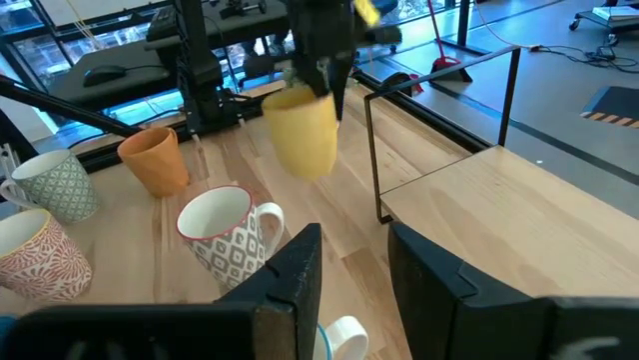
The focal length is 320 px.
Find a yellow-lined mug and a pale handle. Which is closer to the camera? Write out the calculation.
Yellow-lined mug: pixel (301, 115), depth ≈ 35.9 cm
Pale handle: pixel (346, 334), depth ≈ 23.2 cm
Compare the depths: 23.2 < 35.9
Closer to the camera: pale handle
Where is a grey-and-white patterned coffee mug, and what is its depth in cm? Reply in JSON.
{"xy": [52, 178], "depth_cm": 49.4}
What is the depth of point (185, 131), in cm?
73.1
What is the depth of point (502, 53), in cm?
37.1
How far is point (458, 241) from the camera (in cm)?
33.8
